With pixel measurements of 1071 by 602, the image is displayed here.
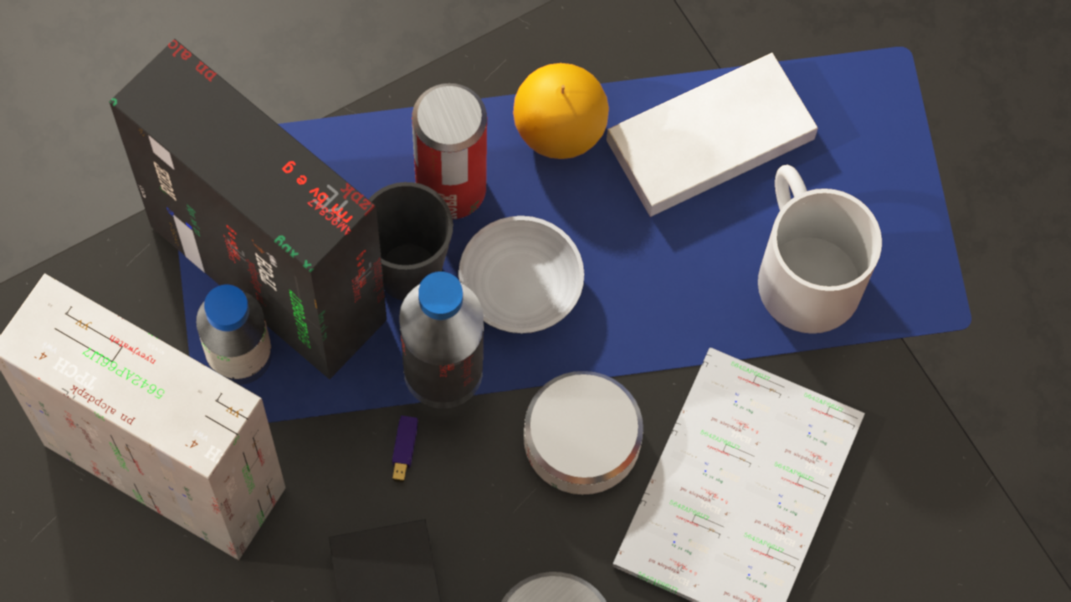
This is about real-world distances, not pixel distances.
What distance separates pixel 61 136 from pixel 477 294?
1.057 meters

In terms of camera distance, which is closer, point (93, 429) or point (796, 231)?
point (93, 429)

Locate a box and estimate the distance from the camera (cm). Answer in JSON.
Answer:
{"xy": [711, 134], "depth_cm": 180.0}

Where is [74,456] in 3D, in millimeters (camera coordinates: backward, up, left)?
(-1695, -110, 327)

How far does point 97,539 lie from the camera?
1703mm

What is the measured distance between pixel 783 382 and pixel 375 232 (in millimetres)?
343

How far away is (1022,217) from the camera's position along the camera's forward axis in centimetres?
267.8

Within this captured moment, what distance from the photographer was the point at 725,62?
107.71 inches

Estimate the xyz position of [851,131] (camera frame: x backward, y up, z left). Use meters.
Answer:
(-1.828, 0.130, -0.242)

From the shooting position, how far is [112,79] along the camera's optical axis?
2709 mm

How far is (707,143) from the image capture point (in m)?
1.797

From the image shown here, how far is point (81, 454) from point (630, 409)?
390 millimetres

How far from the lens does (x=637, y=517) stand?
1708 millimetres

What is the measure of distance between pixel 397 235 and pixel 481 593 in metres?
0.273

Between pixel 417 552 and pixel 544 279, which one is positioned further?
pixel 544 279

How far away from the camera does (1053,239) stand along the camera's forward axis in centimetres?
267.0

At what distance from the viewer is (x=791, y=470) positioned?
172.3 centimetres

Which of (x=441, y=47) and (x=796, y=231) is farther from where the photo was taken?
(x=441, y=47)
